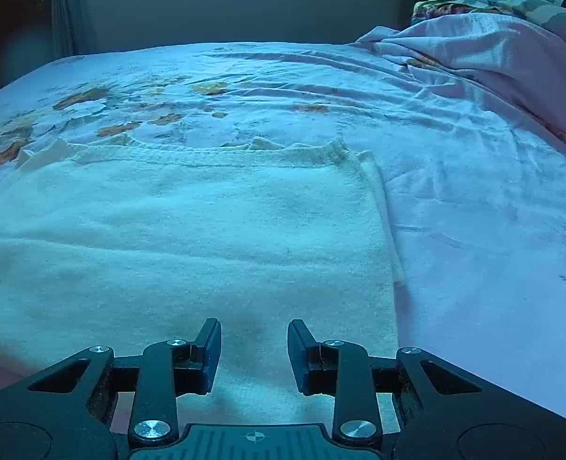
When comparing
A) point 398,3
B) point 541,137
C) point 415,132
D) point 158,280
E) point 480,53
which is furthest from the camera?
point 398,3

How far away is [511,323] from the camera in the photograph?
19.4 centimetres

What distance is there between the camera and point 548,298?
21.1 cm

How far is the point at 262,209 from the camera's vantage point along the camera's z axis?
27.8 centimetres

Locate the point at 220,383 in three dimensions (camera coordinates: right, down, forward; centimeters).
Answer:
(-3.1, 7.7, 16.3)

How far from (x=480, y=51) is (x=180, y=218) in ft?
2.230

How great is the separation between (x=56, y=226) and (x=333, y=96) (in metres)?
0.431

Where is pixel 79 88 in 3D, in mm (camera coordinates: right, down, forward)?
(-454, -328, 652)

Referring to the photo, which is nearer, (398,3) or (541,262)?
(541,262)

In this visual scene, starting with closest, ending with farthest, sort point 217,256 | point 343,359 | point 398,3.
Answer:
point 343,359 < point 217,256 < point 398,3

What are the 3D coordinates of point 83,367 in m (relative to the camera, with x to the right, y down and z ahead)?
(-0.050, 0.035, 0.073)

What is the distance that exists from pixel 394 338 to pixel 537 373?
0.104 metres

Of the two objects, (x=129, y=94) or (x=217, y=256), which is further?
(x=129, y=94)

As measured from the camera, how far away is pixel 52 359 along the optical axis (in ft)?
0.513

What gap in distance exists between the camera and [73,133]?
0.416 m

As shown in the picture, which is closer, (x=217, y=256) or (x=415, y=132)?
(x=217, y=256)

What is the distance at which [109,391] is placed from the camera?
72 mm

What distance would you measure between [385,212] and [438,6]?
86.5 cm

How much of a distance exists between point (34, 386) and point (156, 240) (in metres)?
0.186

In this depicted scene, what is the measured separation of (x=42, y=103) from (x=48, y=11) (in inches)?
63.28

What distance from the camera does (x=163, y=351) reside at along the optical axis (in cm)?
8.6

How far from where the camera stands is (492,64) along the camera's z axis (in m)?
0.543

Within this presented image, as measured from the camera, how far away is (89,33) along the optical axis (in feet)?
5.082
